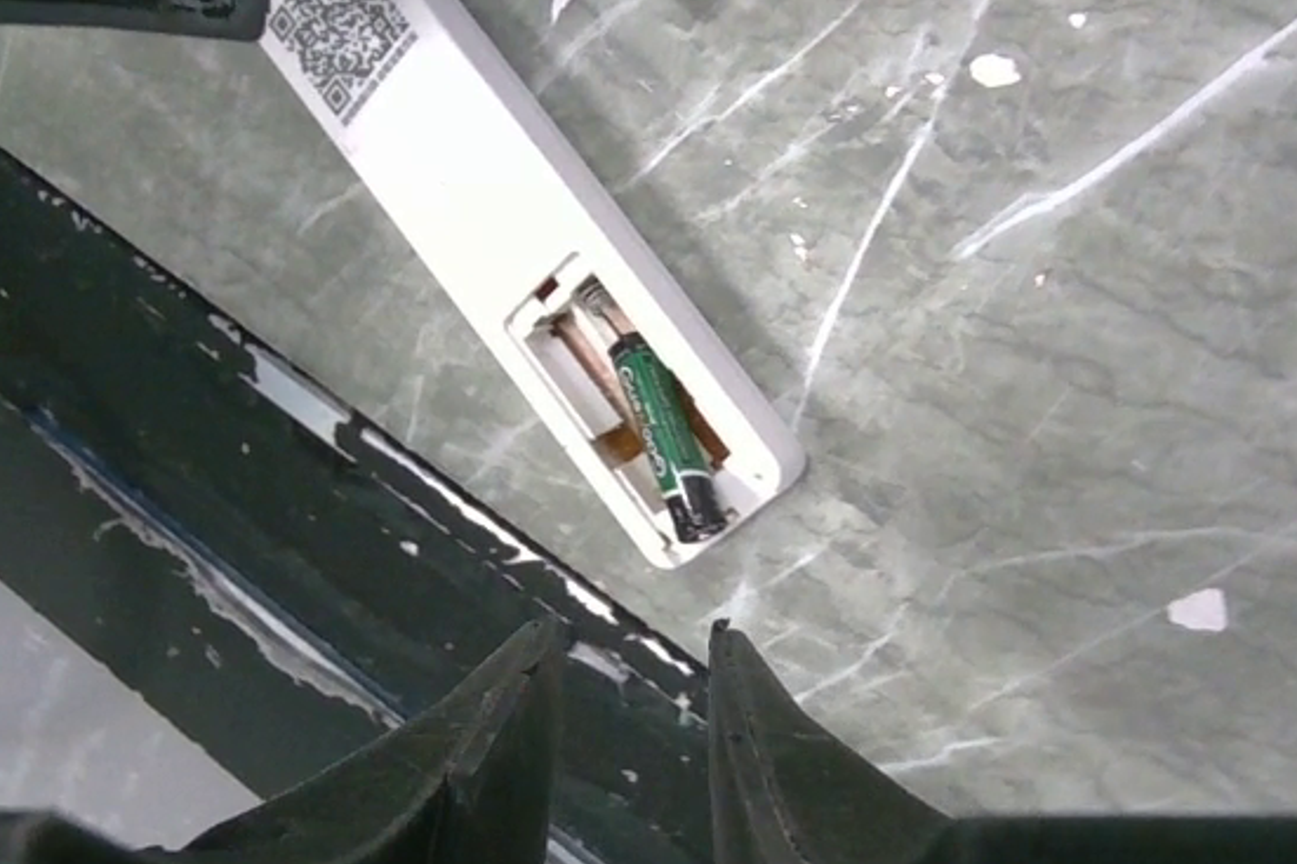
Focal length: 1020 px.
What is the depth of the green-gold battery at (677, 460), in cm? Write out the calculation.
Actual size ≈ 4.3 cm
Edge pixels: (630, 335), (707, 537)
Size in the image = sqrt((707 - 630)^2 + (537 - 335)^2) = 216 px
Depth = focal length * actual size / size in the image = 1020 * 4.3 / 216 = 20.3 cm
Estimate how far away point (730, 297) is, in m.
0.21
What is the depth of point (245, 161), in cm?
24.7
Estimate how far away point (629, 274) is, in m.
0.20
